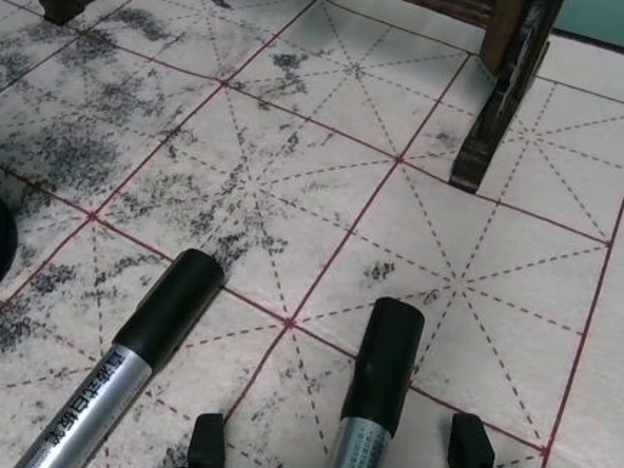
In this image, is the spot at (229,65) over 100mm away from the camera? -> yes
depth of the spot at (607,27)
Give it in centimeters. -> Somewhere near 32.6cm.
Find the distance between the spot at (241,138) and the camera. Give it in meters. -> I'd say 0.268m.
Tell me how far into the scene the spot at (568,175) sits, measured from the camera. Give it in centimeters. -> 25.9cm or so.
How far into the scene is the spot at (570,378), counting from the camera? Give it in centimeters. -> The spot at (570,378) sits about 19.8cm away.
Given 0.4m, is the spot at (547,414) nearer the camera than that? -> yes
